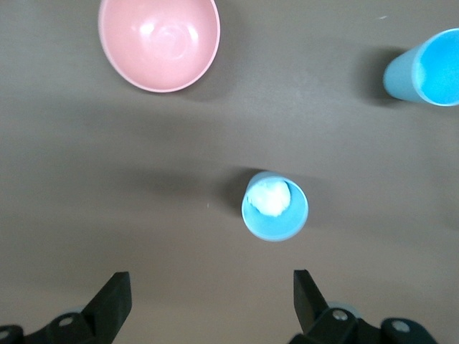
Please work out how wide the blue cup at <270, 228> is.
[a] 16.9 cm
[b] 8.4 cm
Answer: [b]
